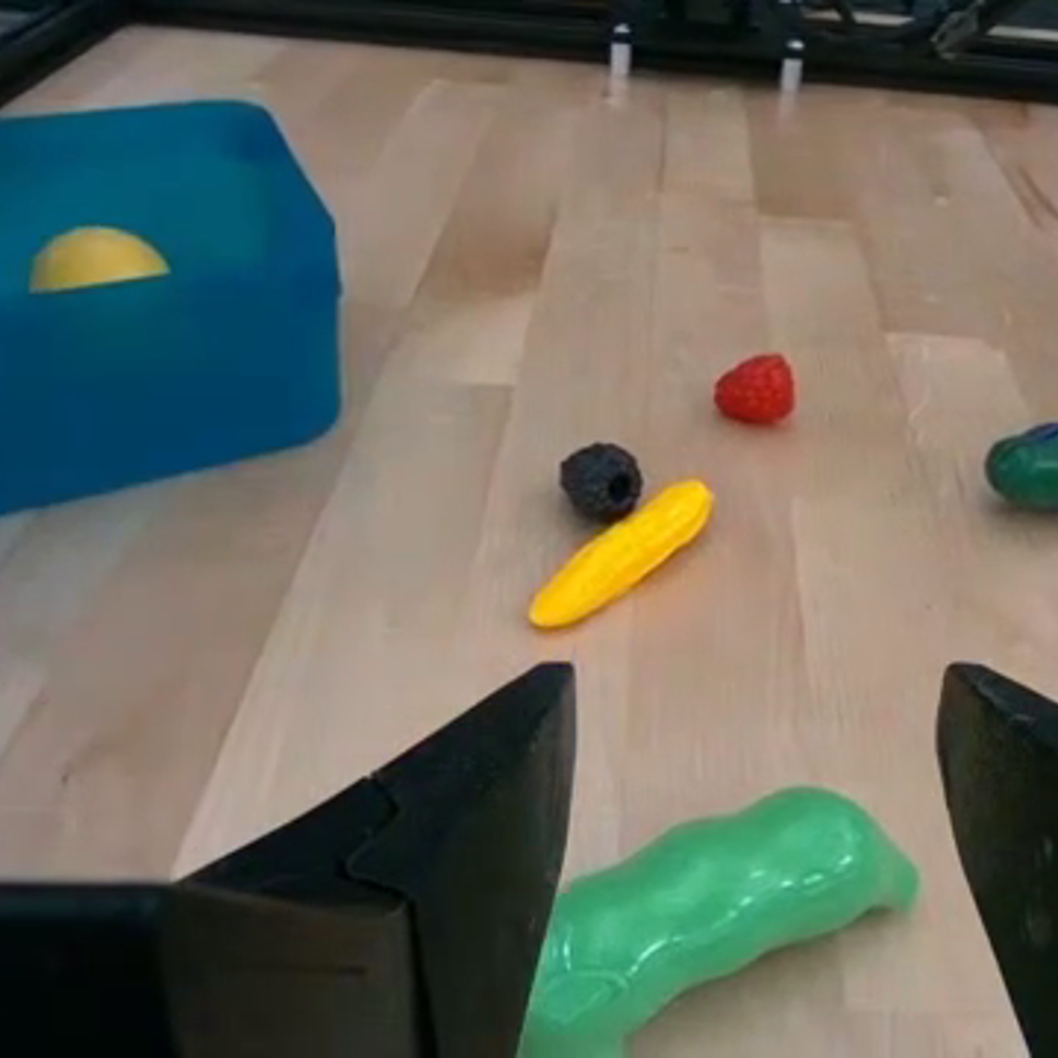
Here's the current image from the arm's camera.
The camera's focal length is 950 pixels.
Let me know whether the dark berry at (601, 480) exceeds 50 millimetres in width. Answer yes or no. no
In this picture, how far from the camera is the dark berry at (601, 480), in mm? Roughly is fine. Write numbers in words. two hundred seventy-two millimetres
